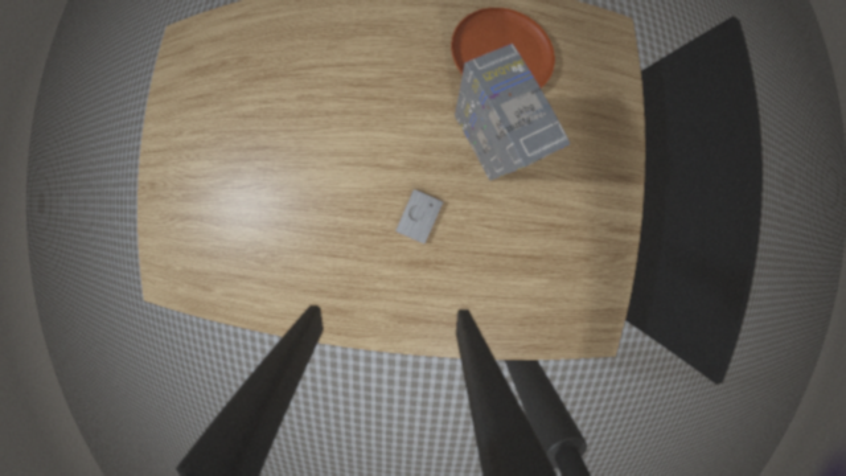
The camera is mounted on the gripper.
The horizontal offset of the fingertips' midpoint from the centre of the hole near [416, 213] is 4 cm.
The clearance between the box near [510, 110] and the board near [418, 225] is 7 cm.
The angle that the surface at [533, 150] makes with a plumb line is 90 deg.
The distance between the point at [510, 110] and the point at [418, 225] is 22 cm.
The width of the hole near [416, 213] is 2 cm.
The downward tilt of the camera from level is 83 deg.
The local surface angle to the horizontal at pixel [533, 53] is 0 deg.
